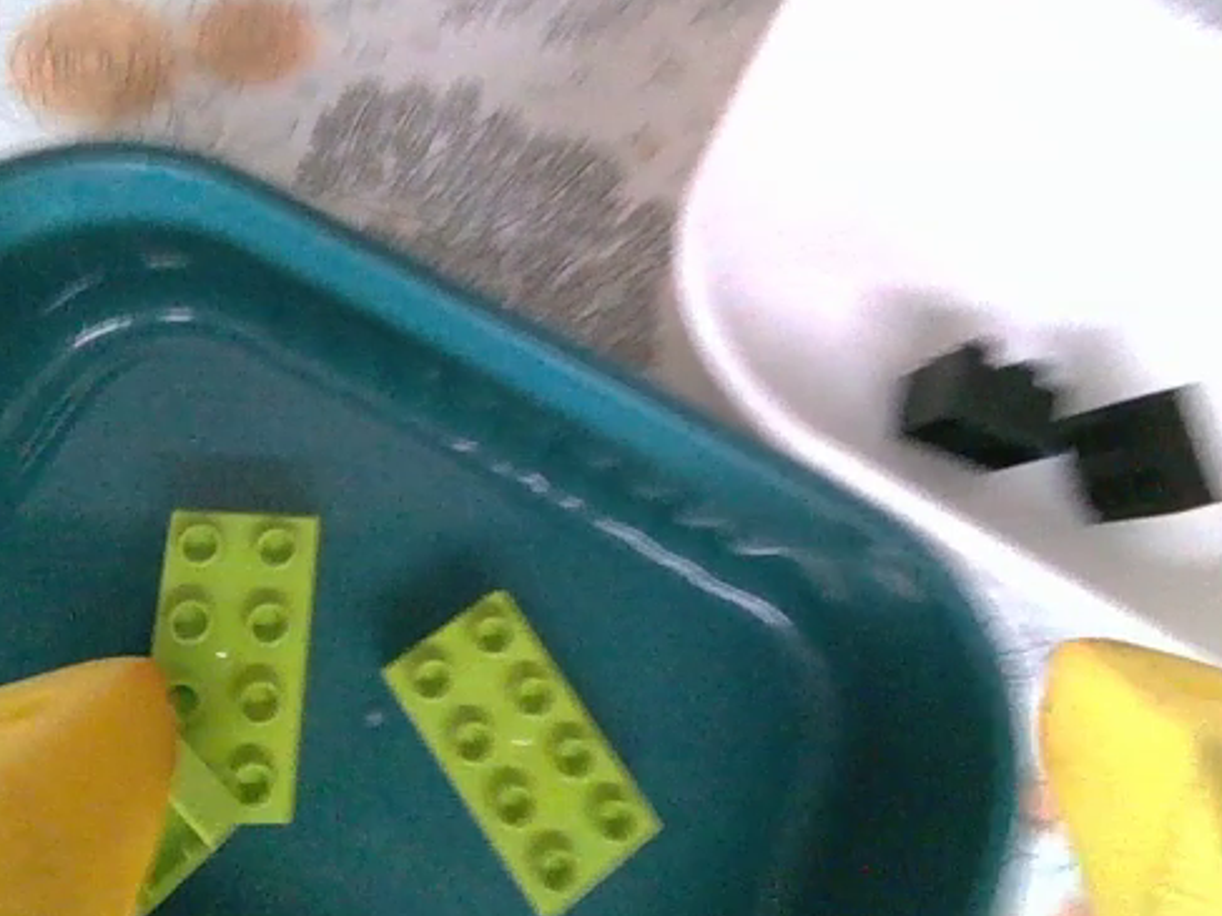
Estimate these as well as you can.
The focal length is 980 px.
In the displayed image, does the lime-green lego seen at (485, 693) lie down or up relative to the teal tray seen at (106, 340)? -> down
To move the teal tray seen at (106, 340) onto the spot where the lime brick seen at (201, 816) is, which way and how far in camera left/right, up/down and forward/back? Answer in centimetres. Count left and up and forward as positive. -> [-3.9, -9.6, -4.1]
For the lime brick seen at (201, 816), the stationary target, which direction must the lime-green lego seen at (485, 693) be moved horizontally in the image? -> left
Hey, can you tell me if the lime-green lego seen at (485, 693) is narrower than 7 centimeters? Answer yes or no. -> yes
